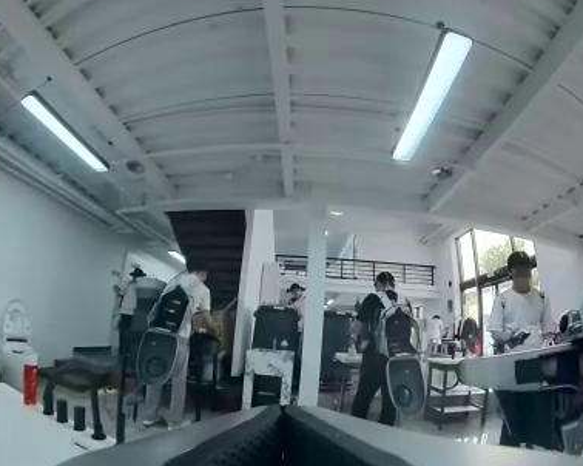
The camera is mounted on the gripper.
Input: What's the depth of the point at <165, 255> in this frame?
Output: 6.975 m.
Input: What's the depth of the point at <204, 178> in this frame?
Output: 4.123 m.
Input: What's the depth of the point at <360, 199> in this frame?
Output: 4.181 m.
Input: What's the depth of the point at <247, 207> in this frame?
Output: 4.386 m.
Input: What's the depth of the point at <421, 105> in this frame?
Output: 2.049 m.
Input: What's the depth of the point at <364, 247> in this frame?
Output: 8.457 m.
